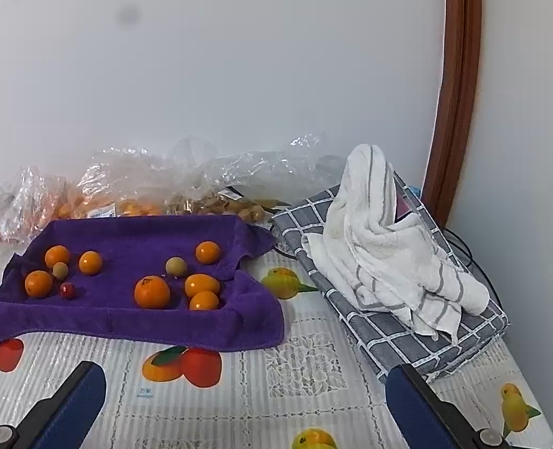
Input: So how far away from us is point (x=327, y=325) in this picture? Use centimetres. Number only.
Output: 36.8
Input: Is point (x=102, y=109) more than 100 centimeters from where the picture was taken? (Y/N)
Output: N
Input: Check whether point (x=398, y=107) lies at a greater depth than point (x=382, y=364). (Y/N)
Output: Y
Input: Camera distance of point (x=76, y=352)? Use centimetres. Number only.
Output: 29.9
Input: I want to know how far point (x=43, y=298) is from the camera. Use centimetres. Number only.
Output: 35.6
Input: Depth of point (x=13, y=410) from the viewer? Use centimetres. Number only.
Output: 21.8
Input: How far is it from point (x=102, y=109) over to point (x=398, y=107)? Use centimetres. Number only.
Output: 54.9
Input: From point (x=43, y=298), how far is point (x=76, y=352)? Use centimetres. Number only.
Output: 11.5
